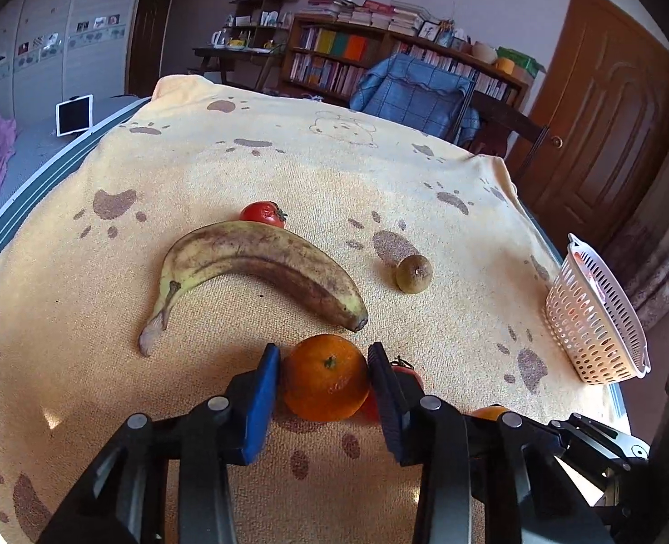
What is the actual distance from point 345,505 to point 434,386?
0.09 metres

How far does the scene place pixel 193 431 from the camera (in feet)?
0.20

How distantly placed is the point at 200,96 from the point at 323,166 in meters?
0.28

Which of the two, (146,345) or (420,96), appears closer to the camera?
(146,345)

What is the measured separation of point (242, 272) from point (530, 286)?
0.966ft

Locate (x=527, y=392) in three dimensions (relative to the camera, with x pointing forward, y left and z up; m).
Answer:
(0.164, -0.151, -0.092)

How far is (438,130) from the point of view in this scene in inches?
44.48

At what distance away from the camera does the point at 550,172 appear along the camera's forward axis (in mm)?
1132

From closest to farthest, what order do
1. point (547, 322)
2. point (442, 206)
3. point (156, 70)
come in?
point (547, 322) → point (442, 206) → point (156, 70)

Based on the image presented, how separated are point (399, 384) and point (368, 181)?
227 mm

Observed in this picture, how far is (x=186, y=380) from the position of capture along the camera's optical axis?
0.11m

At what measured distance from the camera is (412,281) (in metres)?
0.18

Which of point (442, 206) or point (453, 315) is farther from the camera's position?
point (442, 206)

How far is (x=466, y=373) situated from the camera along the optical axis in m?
0.16

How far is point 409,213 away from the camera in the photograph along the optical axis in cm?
26.6

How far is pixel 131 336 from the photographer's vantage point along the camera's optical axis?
4.50 inches

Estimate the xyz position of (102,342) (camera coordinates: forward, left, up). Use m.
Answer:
(0.105, 0.120, -0.036)

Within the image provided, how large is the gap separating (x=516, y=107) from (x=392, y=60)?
2.192ft

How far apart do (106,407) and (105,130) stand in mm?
391

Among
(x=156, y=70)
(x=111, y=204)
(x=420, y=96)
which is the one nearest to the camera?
(x=111, y=204)

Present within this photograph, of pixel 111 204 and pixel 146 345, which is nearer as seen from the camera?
pixel 146 345

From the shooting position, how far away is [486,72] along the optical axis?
0.98 m

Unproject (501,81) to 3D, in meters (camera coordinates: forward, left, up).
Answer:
(0.967, -0.844, 0.952)
